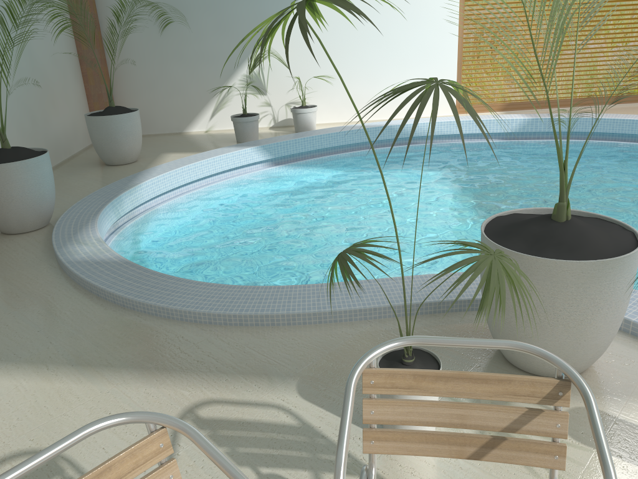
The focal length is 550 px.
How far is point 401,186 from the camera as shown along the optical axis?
251 inches

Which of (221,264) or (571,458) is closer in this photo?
(571,458)

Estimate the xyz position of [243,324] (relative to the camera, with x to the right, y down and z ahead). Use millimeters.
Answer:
(-426, 475, 3107)

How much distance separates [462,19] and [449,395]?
8.26 metres

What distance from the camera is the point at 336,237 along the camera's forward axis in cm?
499

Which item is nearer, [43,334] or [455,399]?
[455,399]

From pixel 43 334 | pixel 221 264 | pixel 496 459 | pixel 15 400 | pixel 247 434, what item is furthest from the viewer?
pixel 221 264

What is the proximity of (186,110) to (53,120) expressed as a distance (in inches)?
84.7

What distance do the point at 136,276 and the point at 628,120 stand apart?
699 centimetres

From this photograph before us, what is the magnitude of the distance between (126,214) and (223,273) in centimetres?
193

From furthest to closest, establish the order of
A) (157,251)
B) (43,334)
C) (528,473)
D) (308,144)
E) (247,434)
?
(308,144) > (157,251) > (43,334) > (247,434) > (528,473)

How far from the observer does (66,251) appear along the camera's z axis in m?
4.13

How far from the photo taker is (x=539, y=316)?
2306 mm

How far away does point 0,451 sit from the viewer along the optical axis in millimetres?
2278

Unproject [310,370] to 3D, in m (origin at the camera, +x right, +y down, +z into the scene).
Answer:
(-0.04, 0.63, 2.69)

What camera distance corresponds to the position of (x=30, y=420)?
2452 mm

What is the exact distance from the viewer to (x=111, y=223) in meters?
5.26

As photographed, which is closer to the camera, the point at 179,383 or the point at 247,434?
the point at 247,434

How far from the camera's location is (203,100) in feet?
28.6

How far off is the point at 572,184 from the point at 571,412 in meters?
4.34

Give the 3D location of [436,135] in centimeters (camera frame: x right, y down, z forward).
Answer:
(178, -157, 838)

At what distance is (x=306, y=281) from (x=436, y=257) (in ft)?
7.88

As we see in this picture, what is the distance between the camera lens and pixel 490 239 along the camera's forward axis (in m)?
2.49
